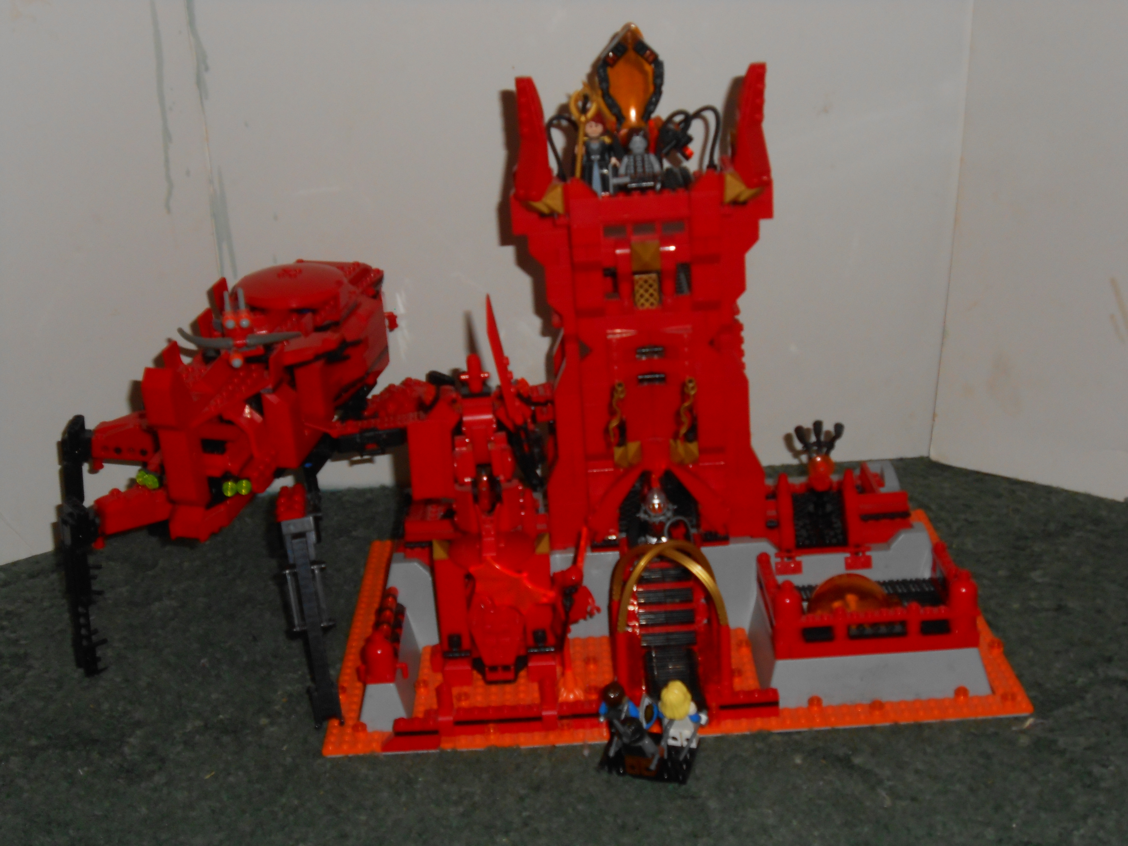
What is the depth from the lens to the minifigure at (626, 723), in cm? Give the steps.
Edge pixels: (617, 681), (617, 774)
Real size across the view ≈ 4.8 cm
Apparent size = 774 - 681 = 93 px
Focal length ≈ 1830 px
Distance = focal length * real size / apparent size = 1830 * 4.8 / 93 = 94.5 cm
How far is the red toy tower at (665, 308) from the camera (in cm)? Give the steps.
Edge pixels: (614, 37), (614, 534)
Real size across the view ≈ 29.6 cm
Apparent size = 534 - 37 = 497 px
Distance = focal length * real size / apparent size = 1830 * 29.6 / 497 = 109.0 cm
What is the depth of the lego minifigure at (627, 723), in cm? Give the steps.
Edge pixels: (619, 683), (618, 774)
Real size across the view ≈ 4.8 cm
Apparent size = sqrt((619 - 618)^2 + (774 - 683)^2) = 91 px
Distance = focal length * real size / apparent size = 1830 * 4.8 / 91 = 96.5 cm
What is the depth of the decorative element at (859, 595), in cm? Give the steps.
Edge pixels: (807, 606), (900, 602)
Real size across the view ≈ 5.3 cm
Apparent size = sqrt((900 - 807)^2 + (606 - 602)^2) = 93 px
Distance = focal length * real size / apparent size = 1830 * 5.3 / 93 = 104.3 cm
